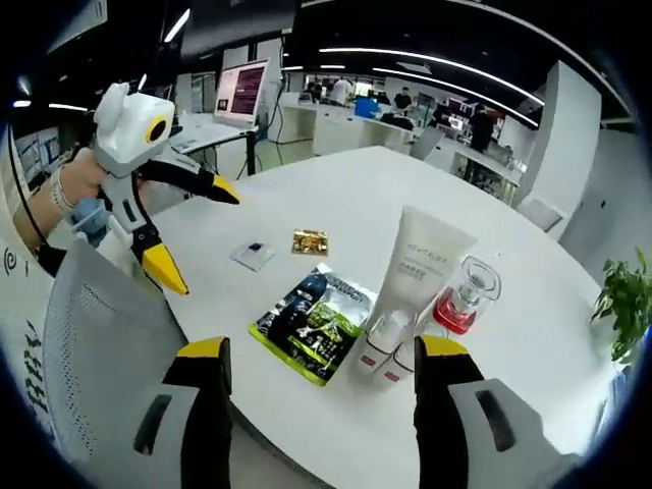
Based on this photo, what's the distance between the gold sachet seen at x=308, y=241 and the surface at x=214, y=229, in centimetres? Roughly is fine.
approx. 19 cm
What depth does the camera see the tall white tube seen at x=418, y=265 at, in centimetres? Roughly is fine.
approx. 16 cm
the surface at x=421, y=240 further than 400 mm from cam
no
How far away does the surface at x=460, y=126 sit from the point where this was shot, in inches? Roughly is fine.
approx. 132 in
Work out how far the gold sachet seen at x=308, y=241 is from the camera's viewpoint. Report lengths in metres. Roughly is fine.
approx. 0.40 m
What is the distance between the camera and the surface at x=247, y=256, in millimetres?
approx. 353 mm
